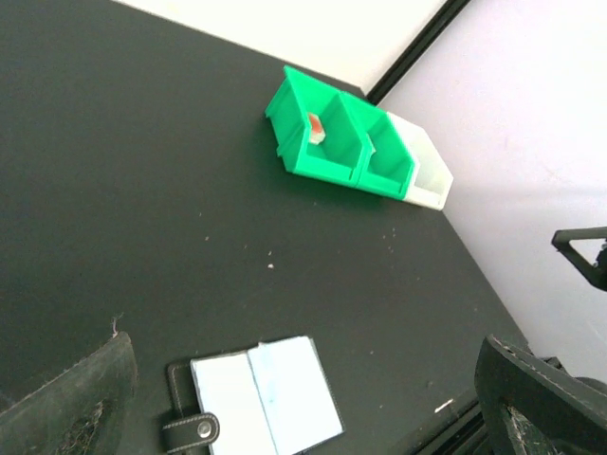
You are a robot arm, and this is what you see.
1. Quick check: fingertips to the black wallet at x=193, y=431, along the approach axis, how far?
0.103 m
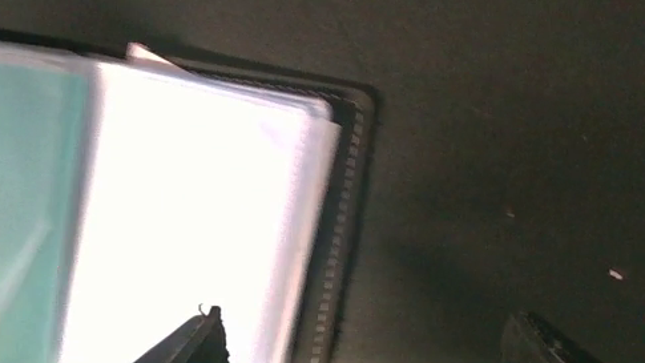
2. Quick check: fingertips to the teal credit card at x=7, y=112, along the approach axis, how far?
0.048 m
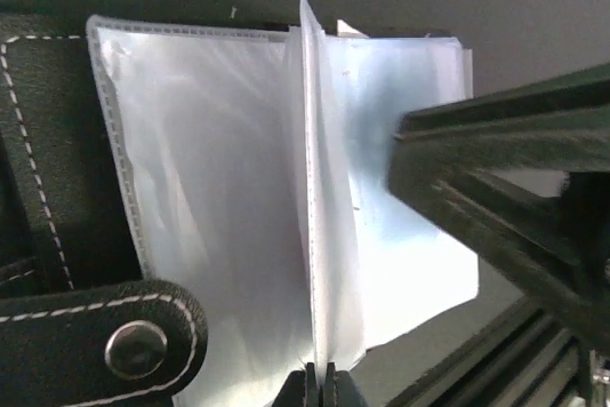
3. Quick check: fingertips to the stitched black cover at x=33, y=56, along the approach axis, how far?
0.017 m
